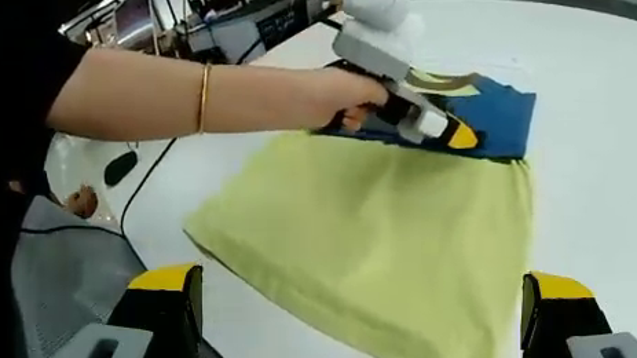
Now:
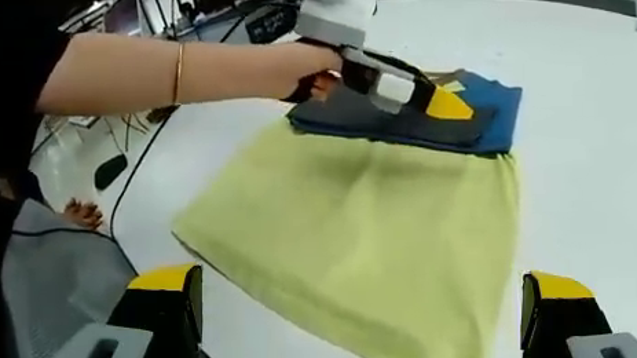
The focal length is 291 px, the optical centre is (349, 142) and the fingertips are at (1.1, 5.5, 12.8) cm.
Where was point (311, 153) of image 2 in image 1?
[330, 157]
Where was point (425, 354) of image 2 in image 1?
[440, 357]
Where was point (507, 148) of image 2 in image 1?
[522, 154]
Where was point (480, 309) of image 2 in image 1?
[493, 312]
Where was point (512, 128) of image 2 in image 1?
[526, 134]
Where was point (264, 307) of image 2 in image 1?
[280, 309]
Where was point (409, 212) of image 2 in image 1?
[425, 217]
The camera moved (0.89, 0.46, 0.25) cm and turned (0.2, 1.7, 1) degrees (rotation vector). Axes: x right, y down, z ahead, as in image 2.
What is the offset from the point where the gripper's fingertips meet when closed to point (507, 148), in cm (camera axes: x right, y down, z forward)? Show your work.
In image 1: (522, 154)
Lens distortion: too large to triangulate
Estimated depth ≈ 27.8 cm
Right of the camera ≈ 16.9 cm
Down from the camera ≈ 0.6 cm
From the fingertips = (right, down, depth) - fingertips = (16.9, 0.6, 27.8) - (1.1, 5.5, 12.8) = (15.8, -4.9, 15.0) cm
Between the fingers? no
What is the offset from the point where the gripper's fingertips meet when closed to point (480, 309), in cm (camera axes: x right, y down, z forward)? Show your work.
In image 1: (493, 312)
Lens distortion: too large to triangulate
Estimated depth ≈ 16.8 cm
Right of the camera ≈ 9.4 cm
Down from the camera ≈ 11.9 cm
From the fingertips = (right, down, depth) - fingertips = (9.4, 11.9, 16.8) - (1.1, 5.5, 12.8) = (8.3, 6.4, 4.0) cm
Between the fingers? no
